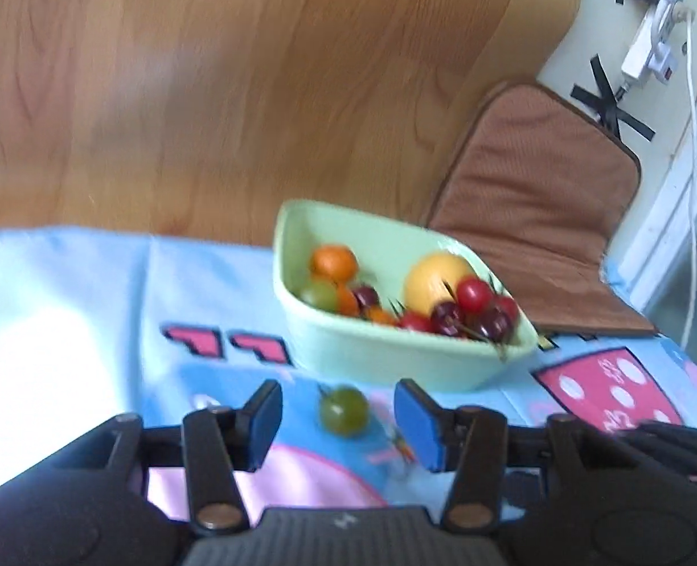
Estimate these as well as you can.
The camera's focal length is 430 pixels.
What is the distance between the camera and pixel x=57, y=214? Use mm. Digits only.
301
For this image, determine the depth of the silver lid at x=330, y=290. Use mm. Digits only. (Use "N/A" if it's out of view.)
N/A
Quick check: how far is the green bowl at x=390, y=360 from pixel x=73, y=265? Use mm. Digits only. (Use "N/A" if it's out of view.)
225
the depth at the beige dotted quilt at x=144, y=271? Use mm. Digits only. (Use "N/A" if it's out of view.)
N/A
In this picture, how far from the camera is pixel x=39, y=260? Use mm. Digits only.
244
